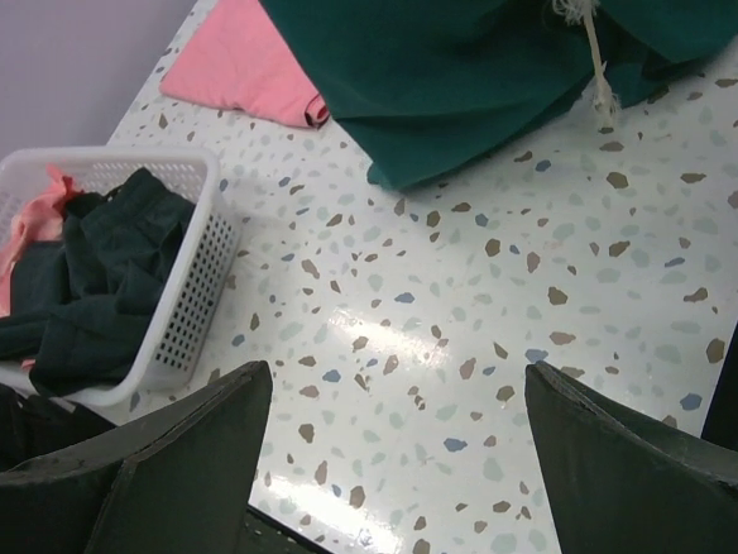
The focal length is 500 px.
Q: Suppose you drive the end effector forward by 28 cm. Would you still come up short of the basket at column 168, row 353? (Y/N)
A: N
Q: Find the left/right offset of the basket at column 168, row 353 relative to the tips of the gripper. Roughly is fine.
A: 22 cm left
